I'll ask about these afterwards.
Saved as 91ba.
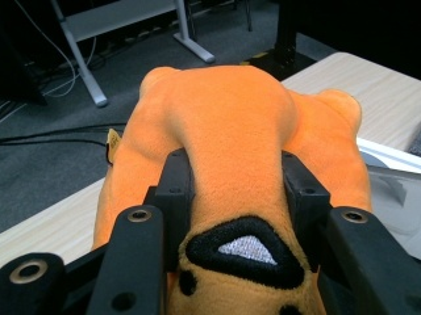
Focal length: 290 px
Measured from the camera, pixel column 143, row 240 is 6.2 cm away.
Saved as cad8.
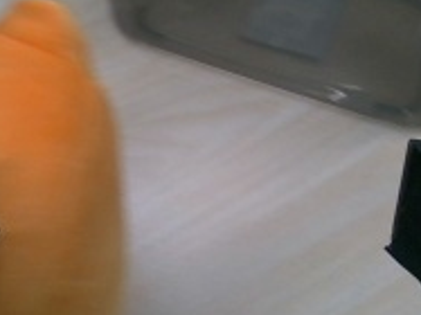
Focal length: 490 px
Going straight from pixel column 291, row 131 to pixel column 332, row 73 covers 5.2 cm.
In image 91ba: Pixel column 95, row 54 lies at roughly 210.9 cm from the camera.
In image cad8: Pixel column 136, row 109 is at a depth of 25.9 cm.
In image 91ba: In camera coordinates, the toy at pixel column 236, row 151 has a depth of 8.8 cm.
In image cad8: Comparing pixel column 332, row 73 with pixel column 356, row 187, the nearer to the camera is pixel column 356, row 187.
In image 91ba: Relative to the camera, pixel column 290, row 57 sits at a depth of 170.2 cm.
